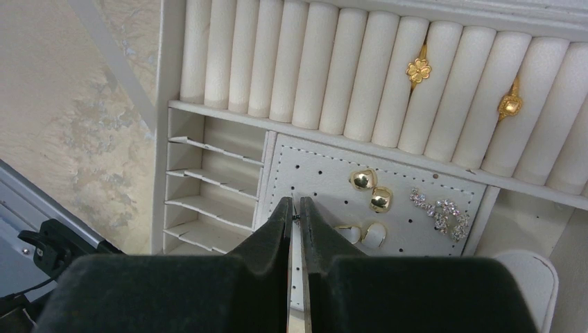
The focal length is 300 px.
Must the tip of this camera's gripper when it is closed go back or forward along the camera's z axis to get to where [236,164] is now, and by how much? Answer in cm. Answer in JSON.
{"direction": "forward", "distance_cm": 5.1}

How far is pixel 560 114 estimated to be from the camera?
0.124 meters

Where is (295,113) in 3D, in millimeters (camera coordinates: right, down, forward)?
(-2, -30, 156)

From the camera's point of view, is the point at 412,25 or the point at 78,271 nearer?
the point at 78,271

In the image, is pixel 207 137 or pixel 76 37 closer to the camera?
pixel 207 137

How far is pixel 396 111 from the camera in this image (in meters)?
0.143

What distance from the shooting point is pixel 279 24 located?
15.0 cm

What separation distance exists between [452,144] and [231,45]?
0.122m

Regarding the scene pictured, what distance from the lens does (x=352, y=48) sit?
141 mm

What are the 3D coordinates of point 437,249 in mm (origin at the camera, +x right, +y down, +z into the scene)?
(67, 38, 145)

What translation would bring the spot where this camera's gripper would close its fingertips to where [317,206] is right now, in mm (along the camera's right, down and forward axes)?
(11, 3, 8)

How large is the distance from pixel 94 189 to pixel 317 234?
30.6 centimetres

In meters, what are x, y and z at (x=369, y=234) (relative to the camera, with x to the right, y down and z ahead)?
(0.035, 0.031, 0.149)

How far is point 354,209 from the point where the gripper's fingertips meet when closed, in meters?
0.030

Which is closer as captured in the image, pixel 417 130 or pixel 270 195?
pixel 417 130

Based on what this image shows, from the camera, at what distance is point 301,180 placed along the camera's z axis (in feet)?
0.514

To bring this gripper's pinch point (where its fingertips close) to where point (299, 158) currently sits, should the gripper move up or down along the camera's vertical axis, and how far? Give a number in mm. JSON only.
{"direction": "up", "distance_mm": 22}

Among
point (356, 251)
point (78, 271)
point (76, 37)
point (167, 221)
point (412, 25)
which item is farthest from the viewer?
point (76, 37)

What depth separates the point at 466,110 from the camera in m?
0.134

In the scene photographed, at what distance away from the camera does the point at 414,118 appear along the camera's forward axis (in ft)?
0.464

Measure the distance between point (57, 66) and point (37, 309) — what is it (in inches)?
8.68

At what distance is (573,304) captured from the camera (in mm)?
133

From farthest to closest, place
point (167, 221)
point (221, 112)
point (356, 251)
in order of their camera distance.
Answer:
1. point (167, 221)
2. point (221, 112)
3. point (356, 251)

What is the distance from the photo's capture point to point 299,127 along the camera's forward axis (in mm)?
154

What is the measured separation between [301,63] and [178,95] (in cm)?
7.3

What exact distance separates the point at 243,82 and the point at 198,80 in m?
0.026

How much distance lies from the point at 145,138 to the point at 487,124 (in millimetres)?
265
